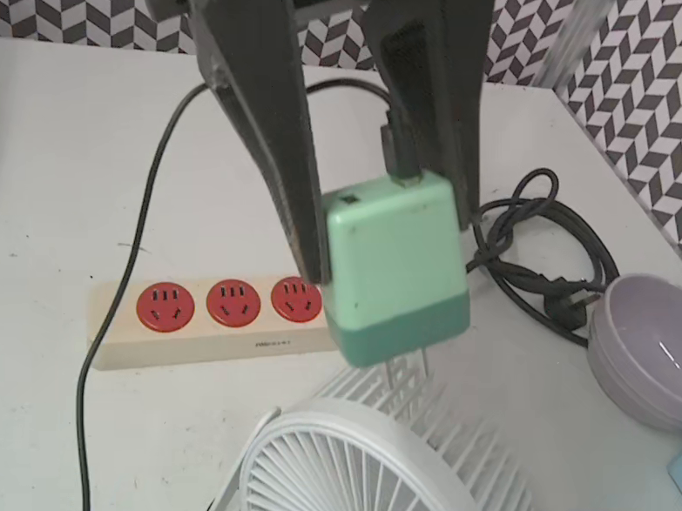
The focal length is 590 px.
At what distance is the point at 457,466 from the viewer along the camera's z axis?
0.247m

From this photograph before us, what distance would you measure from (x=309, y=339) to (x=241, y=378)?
0.175ft

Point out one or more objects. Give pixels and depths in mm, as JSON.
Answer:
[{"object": "strip", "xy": [215, 346], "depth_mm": 389}, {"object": "green plug", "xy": [395, 282], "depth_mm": 162}]

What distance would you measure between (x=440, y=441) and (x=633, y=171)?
59.4cm

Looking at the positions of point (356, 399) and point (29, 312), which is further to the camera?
point (29, 312)

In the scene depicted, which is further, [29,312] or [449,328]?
[29,312]

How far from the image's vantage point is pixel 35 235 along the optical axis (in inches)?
16.25

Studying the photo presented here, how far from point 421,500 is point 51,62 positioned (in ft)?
1.665

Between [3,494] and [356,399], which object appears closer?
[356,399]

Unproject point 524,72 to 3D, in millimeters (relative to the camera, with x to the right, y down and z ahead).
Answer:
(259, -246, 845)

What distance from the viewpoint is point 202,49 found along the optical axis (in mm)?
140

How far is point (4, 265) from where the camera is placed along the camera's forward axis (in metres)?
0.390

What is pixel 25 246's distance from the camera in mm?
405

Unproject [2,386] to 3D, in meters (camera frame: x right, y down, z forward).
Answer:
(-0.205, 0.074, 0.343)

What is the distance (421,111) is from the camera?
16.2 centimetres

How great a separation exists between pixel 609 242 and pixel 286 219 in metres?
0.553

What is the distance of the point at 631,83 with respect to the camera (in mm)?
737

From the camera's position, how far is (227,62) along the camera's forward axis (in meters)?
0.130
